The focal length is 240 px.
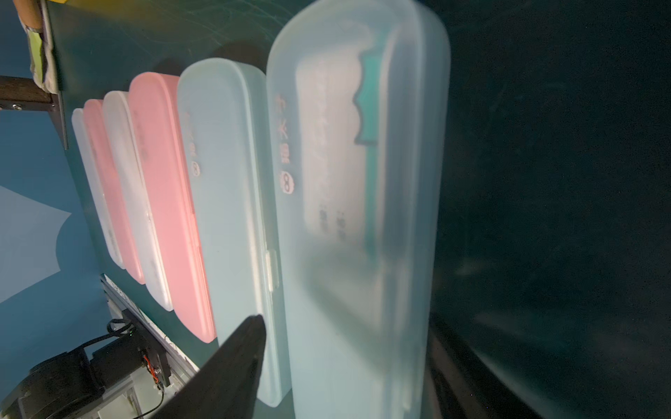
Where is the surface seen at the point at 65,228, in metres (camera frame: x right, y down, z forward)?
(-0.642, 0.071, 0.555)

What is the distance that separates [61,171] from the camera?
0.540 m

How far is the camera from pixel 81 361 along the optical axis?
37.2 cm

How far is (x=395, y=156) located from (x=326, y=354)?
0.296ft

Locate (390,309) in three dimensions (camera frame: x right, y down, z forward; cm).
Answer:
(1.9, 3.7, 8.1)

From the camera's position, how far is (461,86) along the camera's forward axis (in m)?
0.077

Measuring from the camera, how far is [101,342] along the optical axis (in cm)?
40.6

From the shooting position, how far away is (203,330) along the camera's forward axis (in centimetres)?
20.6

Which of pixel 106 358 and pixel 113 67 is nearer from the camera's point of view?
pixel 113 67

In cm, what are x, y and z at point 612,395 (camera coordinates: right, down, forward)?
(8.5, 5.8, 7.3)

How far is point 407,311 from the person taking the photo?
82mm

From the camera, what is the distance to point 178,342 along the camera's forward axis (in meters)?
0.329

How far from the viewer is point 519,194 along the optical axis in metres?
0.075

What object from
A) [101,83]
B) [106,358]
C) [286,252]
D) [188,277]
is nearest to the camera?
[286,252]

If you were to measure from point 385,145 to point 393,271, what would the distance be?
0.125 ft

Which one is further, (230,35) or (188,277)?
(188,277)

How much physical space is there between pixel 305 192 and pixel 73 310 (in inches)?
33.20

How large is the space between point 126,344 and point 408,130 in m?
0.574

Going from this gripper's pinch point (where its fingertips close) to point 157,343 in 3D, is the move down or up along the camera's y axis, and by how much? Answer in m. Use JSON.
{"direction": "down", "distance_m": 0.177}

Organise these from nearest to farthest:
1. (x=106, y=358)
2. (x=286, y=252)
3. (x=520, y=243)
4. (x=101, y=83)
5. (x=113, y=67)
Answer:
(x=520, y=243) → (x=286, y=252) → (x=113, y=67) → (x=101, y=83) → (x=106, y=358)

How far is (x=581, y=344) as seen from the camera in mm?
74

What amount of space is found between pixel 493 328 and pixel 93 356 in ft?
1.898

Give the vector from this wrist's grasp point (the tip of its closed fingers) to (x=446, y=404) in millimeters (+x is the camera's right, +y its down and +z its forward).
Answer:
(36, 14, -17)

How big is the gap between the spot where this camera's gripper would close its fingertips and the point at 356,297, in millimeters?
19

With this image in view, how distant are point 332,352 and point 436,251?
6.2 cm

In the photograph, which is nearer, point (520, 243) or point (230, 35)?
point (520, 243)

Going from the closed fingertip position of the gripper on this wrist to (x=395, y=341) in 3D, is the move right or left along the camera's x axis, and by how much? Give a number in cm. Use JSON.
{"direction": "right", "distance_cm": 2.1}
